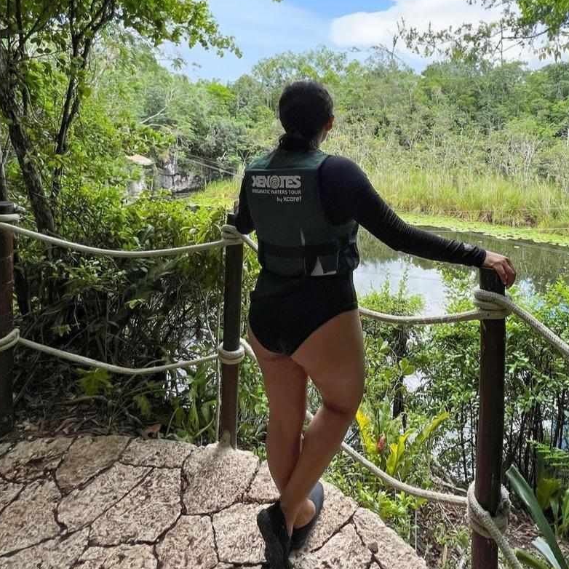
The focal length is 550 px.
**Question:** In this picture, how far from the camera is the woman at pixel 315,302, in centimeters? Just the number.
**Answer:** 152.9

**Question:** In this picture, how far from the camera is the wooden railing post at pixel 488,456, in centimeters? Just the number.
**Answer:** 154.5

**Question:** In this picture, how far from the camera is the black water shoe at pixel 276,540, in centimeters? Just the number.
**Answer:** 164.4

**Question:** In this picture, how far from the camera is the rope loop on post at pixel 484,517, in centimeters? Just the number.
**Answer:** 151.2

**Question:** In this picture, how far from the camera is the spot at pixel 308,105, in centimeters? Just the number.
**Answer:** 154.5

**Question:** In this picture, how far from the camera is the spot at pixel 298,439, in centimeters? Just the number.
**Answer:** 171.3

